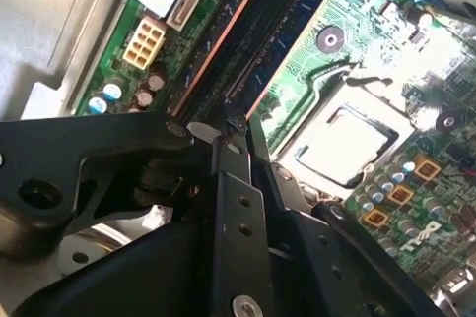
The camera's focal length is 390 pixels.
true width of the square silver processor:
55 millimetres
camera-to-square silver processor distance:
185 millimetres
